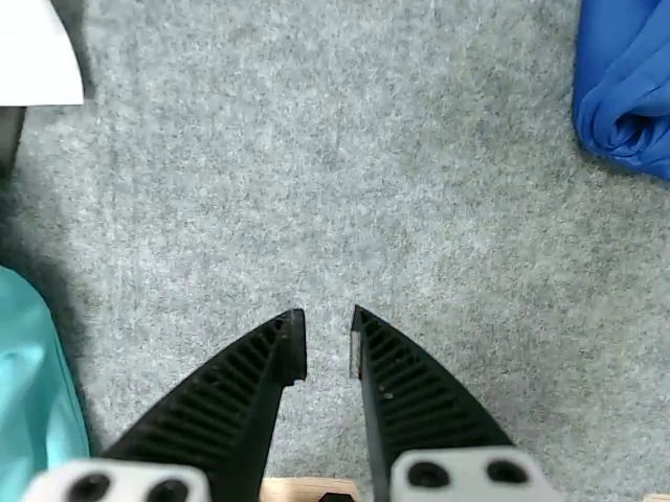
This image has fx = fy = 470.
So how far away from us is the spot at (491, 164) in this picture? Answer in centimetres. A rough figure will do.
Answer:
20 cm
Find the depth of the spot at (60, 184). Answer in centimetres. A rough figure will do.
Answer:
20 cm
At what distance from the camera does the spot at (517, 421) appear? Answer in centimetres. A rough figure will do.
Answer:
24 cm
